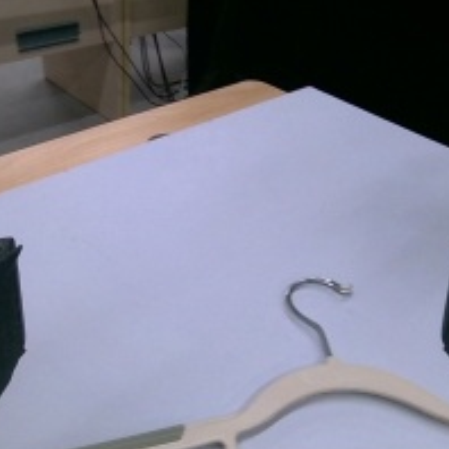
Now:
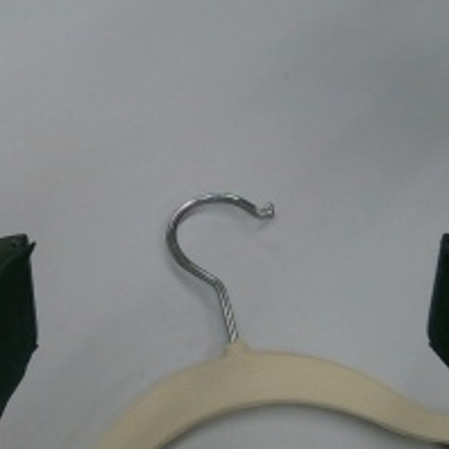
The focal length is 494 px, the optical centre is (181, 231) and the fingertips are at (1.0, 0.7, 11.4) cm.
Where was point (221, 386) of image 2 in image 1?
[324, 377]
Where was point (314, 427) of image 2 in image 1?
[380, 407]
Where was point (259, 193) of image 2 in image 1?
[342, 281]
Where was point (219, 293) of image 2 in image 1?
[319, 332]
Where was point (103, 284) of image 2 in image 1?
[247, 321]
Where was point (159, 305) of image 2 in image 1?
[282, 335]
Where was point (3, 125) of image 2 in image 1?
[179, 227]
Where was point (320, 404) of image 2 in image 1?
[384, 395]
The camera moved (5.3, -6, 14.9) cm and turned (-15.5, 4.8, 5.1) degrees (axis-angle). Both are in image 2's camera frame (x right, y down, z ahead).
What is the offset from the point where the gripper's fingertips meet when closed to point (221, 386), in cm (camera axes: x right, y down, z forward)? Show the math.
In image 1: (324, 377)
Lens distortion: small
With the camera's turn undone = (324, 377) rotated by (15.5, -4.8, -5.1) degrees = (281, 227)
Shift in y = 227 - 386 = -159 px
Pixels from centre = 227 - 231 = -4 px
Depth = (focal length * move down - pixels from centre * move ahead) / shift = (494 * (-6) - (-4) * 14.9) / (-159) = (-2964 - (-59.6)) / (-159) = -2904.4 / (-159) = 18.3 cm
Right of the camera = (x - centre x) * depth / focal length = (221 - 181) * 18.3 / 494 = 1.5 cm
Down from the camera = (y - centre y) * depth / focal length = (386 - 231) * 18.3 / 494 = 5.7 cm
Offset = (right, down, depth) - fingertips = (1.5, 5.7, 18.3) - (1.0, 0.7, 11.4) = (0.5, 5.0, 6.9) cm
Between the fingers? no
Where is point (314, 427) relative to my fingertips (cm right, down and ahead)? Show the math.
In image 1: (380, 407)
Lens distortion: small
With the camera's turn undone = (380, 407) rotated by (15.5, -4.8, -5.1) degrees = (332, 249)
Shift in y = 249 - 427 = -178 px
Pixels from centre = 249 - 231 = 18 px
Depth = (focal length * move down - pixels from centre * move ahead) / shift = (494 * (-6) - 18 * 14.9) / (-178) = (-2964 - 268.2) / (-178) = -3232.2 / (-178) = 18.2 cm
Right of the camera = (x - centre x) * depth / focal length = (314 - 181) * 18.2 / 494 = 4.9 cm
Down from the camera = (y - centre y) * depth / focal length = (427 - 231) * 18.2 / 494 = 7.2 cm
Offset = (right, down, depth) - fingertips = (4.9, 7.2, 18.2) - (1.0, 0.7, 11.4) = (3.9, 6.5, 6.8) cm
Between the fingers? no
